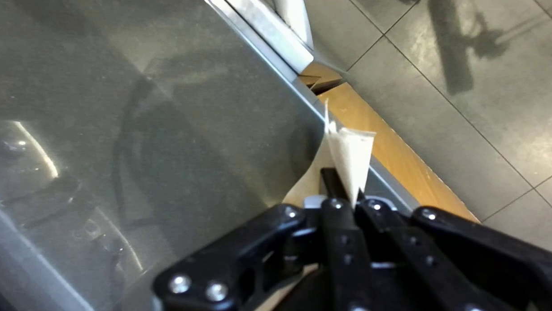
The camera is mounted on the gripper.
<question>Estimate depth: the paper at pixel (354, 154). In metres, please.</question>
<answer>0.146</answer>
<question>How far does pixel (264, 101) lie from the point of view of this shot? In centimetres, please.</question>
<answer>19.3</answer>
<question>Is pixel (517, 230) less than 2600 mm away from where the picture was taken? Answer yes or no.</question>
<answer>yes</answer>
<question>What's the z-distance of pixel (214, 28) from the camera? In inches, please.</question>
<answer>7.5</answer>
